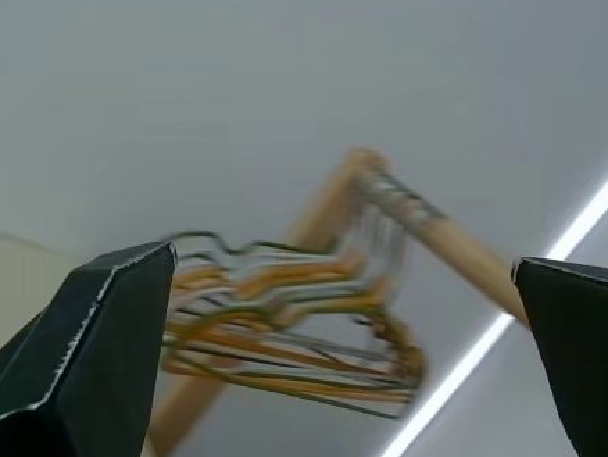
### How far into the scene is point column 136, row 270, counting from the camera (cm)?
Around 8.2 cm.

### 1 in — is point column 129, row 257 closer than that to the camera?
No.

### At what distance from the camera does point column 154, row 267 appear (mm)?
Around 93 mm.

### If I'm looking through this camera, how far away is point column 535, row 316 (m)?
Around 0.099 m.

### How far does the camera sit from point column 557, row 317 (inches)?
Around 3.6 in.

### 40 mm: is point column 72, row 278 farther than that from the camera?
Yes.

